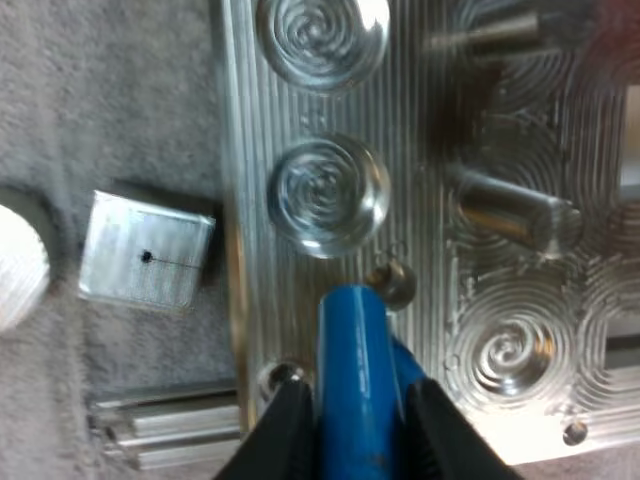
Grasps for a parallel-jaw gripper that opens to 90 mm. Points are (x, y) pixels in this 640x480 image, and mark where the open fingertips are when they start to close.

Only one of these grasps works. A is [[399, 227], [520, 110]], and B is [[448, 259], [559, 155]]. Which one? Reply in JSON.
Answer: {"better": "B", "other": "slips"}

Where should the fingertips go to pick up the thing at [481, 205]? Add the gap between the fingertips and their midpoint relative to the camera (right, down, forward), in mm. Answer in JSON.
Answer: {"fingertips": [[480, 265], [531, 152]], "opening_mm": 39, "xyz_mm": [56, -13, 194]}

